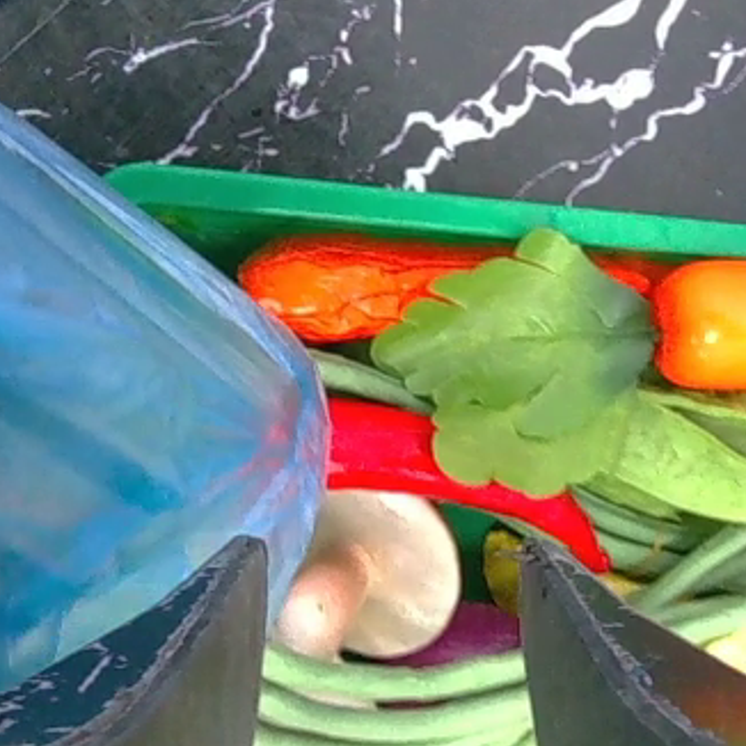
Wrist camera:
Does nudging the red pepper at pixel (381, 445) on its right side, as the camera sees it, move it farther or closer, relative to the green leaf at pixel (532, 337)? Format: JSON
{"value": "farther"}
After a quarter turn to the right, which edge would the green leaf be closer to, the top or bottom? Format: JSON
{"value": "bottom"}
